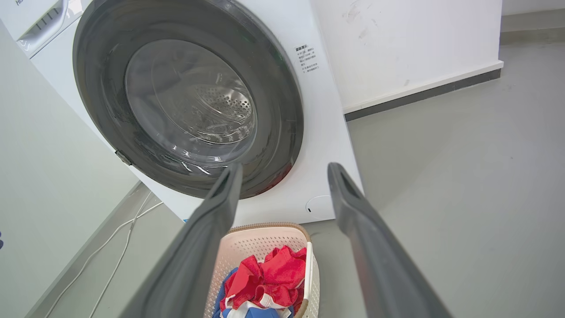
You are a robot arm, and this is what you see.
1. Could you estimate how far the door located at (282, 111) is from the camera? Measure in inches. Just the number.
16.1
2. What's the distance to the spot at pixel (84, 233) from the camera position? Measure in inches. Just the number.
45.3
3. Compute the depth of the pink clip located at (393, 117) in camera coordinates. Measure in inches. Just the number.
not in the image
